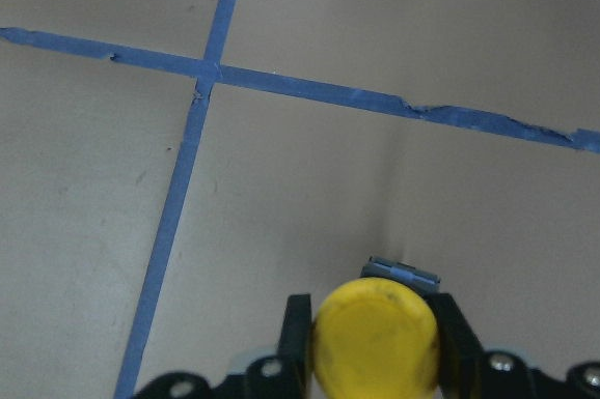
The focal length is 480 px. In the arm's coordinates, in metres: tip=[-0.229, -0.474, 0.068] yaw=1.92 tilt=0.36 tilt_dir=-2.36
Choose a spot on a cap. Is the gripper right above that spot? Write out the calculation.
Cap: pixel (374, 336)
Where the gripper would land: (369, 323)
Offset right in the image ≈ 0.003 m
Offset up in the image ≈ 0.000 m
Image right, in the arm's axes = (cos(yaw), sin(yaw)) = (cos(1.92), sin(1.92)) = (-0.342, 0.940)
Image up, in the arm's axes = (-sin(yaw), cos(yaw)) = (-0.940, -0.342)
Move = offset right × image right + offset up × image up = 0.003 × (-0.342, 0.940) + 0.000 × (-0.940, -0.342) = (-0.001, 0.003) m
Goal = tip + move = (-0.229, -0.474) + (-0.001, 0.003) = (-0.230, -0.471) m
Distance to move = √((-0.001)² + 0.003²) = 0.003 m
Lined up (within 0.02 m)? 0.003 < 0.02, so yes
